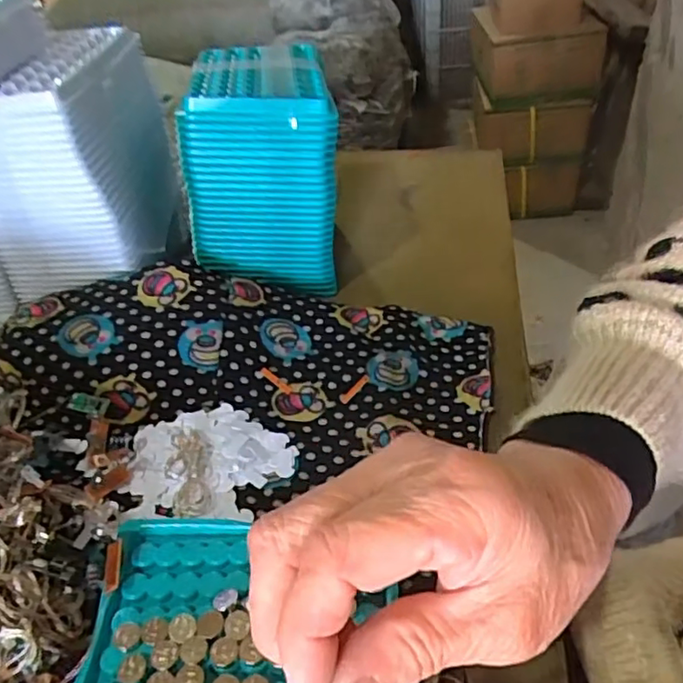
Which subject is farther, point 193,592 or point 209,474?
point 209,474

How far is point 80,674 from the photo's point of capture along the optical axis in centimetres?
24.6

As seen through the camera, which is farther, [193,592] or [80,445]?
[80,445]

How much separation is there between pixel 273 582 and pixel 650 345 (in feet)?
0.617

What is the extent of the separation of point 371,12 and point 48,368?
1647 mm

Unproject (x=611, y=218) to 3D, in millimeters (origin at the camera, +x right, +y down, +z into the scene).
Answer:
(766, -349, 1749)

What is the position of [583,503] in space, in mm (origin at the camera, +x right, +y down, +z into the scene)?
(78, 52, 199)

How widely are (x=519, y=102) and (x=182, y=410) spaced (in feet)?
5.300

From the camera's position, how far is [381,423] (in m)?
0.341

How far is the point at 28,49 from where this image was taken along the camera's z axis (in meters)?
0.372

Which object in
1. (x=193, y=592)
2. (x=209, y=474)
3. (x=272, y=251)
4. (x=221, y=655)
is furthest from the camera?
(x=272, y=251)

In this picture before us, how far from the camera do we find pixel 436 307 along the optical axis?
42.5cm

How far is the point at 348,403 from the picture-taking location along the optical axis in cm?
35.6

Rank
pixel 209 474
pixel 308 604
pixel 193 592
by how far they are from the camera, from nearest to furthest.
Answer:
pixel 308 604 < pixel 193 592 < pixel 209 474

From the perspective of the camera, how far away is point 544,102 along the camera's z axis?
1.694m

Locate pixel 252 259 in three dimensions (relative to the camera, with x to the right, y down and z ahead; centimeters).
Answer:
(-6.2, -5.7, 42.9)

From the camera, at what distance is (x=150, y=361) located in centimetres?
36.1

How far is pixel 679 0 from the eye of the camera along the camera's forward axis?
1.313 metres

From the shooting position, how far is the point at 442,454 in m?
0.178

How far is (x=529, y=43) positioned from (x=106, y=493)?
1606 millimetres

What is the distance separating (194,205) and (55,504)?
0.644ft

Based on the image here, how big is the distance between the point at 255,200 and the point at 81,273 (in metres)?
0.133

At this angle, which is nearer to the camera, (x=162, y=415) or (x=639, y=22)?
(x=162, y=415)
